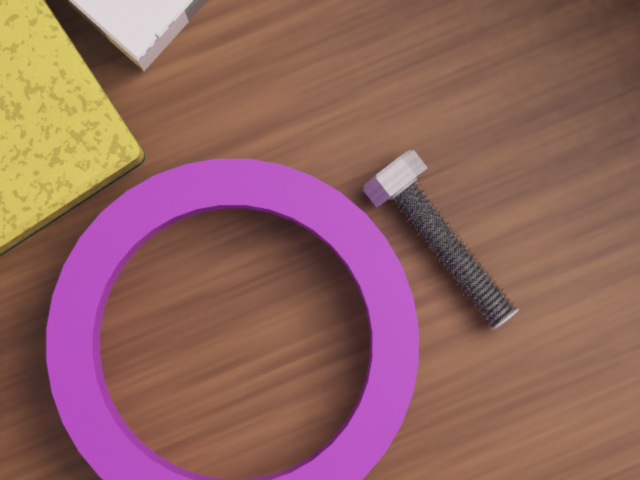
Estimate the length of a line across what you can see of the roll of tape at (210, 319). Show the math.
Actual span ≈ 10.0 cm
Endpoints: (48, 319), (416, 319)
Apparent span = 416 − 48 = 368 px
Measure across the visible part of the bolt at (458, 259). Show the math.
Actual span ≈ 5.4 cm
Endpoints: (386, 167), (505, 320)
Apparent span = √((505 − 386)² + (320 − 167)²) = 194 px
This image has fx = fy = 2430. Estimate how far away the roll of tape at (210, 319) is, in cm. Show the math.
Distance = focal length × actual span ÷ apparent span = 2430 × 10.0 ÷ 368 = 66.0 cm
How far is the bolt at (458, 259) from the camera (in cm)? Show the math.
Distance = focal length × actual span ÷ apparent span = 2430 × 5.4 ÷ 194 = 67.6 cm
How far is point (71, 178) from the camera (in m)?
0.653
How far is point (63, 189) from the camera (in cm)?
65.3
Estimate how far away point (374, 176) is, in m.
0.668
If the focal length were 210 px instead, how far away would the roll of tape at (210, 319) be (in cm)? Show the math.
Distance = focal length × actual span ÷ apparent span = 210 × 10.0 ÷ 368 = 5.7 cm
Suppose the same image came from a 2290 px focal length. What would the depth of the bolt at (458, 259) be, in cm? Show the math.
Distance = focal length × actual span ÷ apparent span = 2290 × 5.4 ÷ 194 = 63.7 cm
